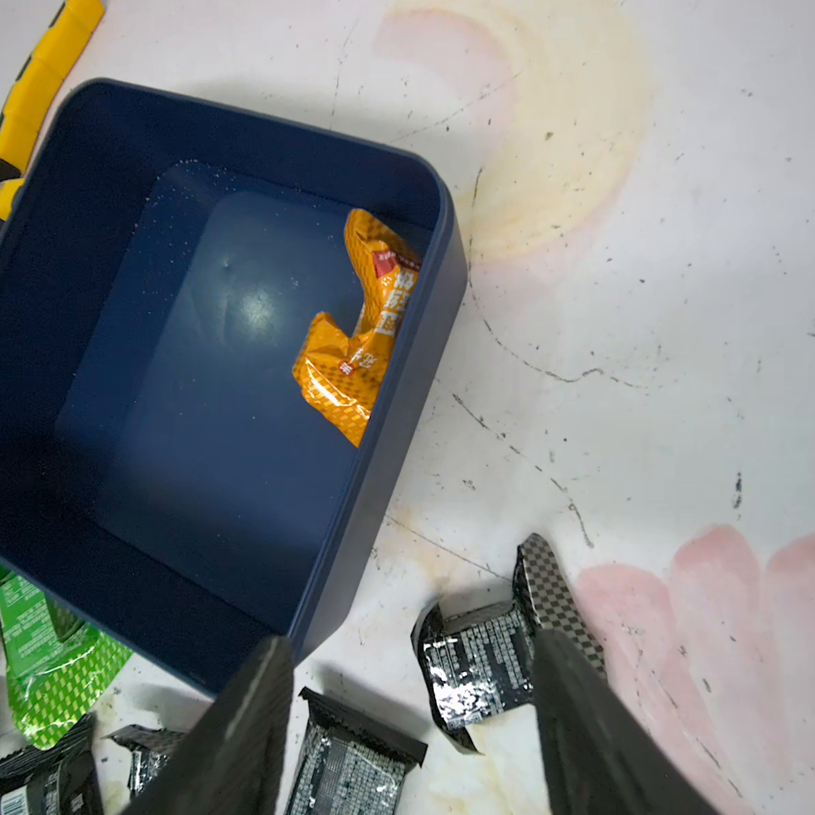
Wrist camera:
Input: If I tell you to grab whichever is farther right in the image, which do you take, the green packet seen at (63,660) or the orange packet seen at (339,369)?
Output: The orange packet
Input: To keep the orange packet seen at (339,369) from colliding with the green packet seen at (63,660), which sideways direction in the image should it not be moved, left or right?
Output: Left
